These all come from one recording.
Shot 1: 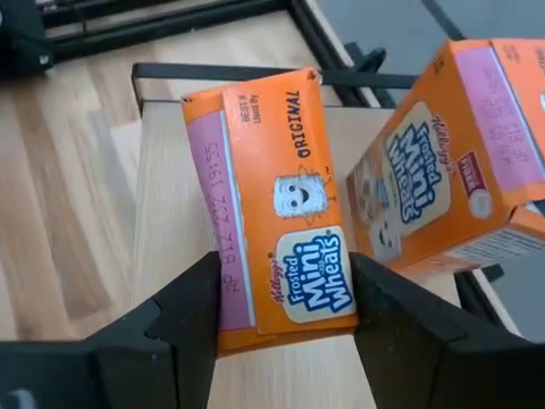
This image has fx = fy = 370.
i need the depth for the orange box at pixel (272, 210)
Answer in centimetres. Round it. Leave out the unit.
9
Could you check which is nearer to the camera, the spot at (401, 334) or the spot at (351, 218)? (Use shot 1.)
spot at (401, 334)
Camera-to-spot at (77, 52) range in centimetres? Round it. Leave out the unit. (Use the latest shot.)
41
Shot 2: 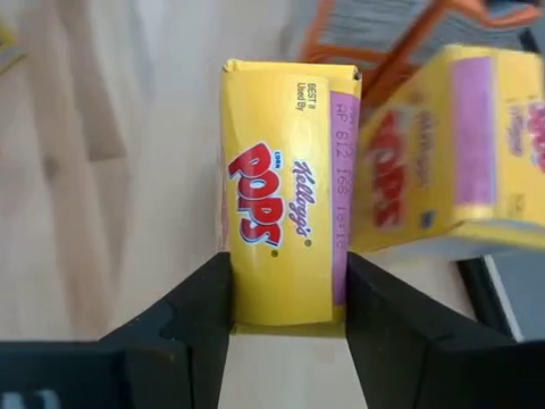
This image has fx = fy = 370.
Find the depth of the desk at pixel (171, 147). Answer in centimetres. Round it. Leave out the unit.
23
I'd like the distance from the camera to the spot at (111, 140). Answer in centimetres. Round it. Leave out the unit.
37
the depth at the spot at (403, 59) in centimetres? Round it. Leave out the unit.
18
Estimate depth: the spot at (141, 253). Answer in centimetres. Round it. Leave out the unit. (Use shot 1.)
21
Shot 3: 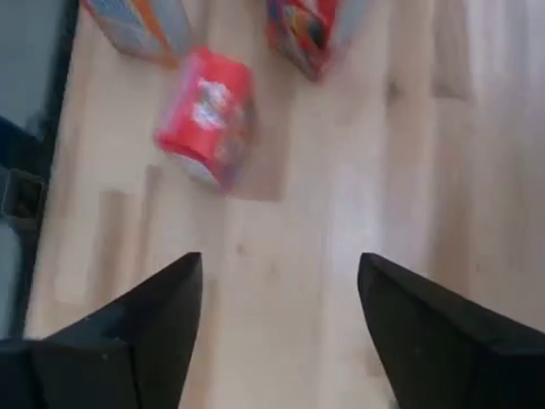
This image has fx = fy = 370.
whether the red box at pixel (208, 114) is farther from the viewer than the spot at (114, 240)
nope
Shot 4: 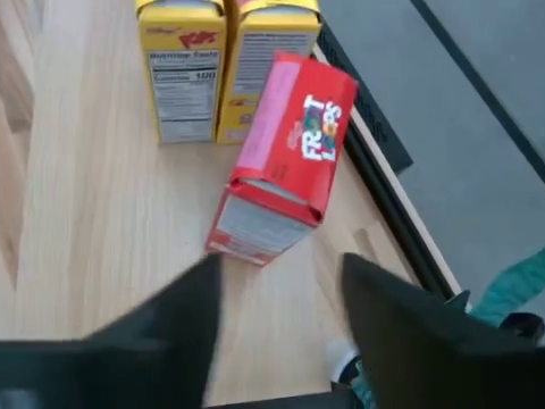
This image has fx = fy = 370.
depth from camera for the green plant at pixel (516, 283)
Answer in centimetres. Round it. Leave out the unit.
22
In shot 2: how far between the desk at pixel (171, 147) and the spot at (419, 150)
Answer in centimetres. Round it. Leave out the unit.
15
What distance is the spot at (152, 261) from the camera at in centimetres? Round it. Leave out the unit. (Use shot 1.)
21
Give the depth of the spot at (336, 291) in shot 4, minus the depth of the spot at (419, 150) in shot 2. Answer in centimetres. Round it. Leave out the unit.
26
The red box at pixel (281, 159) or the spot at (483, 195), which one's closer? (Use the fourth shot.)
red box at pixel (281, 159)
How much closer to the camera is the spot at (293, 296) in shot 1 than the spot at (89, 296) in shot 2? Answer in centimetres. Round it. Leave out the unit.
25
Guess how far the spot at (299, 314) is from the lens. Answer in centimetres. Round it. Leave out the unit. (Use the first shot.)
9
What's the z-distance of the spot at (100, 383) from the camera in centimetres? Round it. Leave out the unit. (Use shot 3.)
5
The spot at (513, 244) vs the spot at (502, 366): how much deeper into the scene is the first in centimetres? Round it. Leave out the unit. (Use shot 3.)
28
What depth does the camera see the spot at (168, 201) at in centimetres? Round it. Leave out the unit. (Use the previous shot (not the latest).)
35
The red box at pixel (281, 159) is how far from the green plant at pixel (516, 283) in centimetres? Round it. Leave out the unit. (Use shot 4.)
17
